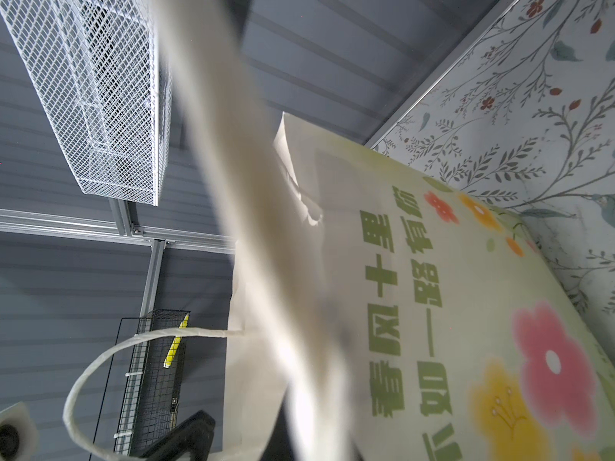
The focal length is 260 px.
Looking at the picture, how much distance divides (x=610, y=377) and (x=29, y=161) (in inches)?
34.66

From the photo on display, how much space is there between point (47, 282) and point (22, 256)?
0.291 ft

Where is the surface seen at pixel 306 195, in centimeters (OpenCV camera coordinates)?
(-0.1, -1.5, 12.0)

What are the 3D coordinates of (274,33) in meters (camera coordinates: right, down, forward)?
(-0.045, -0.250, 0.345)

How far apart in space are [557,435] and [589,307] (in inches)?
5.52

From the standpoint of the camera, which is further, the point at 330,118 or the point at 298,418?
the point at 330,118

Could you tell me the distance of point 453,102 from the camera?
345mm

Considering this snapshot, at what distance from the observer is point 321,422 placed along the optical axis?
0.215 ft

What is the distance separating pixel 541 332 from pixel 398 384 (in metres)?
0.114

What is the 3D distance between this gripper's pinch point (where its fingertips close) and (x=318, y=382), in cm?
1.5

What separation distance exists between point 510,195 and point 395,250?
224 millimetres

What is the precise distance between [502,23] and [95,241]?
3.358 feet

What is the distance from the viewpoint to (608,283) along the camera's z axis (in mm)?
203

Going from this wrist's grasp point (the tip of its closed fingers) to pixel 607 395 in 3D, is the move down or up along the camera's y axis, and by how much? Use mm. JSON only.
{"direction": "down", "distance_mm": 45}

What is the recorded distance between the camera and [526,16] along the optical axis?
27.5 centimetres

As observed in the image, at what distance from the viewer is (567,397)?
0.464 ft

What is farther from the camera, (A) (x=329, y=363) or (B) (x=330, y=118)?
(B) (x=330, y=118)

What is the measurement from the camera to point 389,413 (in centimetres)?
10.2

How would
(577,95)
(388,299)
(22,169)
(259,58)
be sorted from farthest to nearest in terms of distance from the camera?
(22,169) → (259,58) → (577,95) → (388,299)

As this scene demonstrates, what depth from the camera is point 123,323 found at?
0.736 m

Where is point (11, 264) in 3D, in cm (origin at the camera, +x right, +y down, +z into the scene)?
(-76.2, 8.2, 68.2)

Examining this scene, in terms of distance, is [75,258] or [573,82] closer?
[573,82]

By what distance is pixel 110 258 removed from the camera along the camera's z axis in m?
0.785

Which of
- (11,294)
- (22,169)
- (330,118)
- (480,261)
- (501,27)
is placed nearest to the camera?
(480,261)

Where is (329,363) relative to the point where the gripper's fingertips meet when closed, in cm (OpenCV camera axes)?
(0.7, -0.3, 0.0)

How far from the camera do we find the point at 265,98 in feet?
1.434

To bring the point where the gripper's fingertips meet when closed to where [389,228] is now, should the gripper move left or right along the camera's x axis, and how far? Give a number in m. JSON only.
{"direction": "right", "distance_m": 0.044}
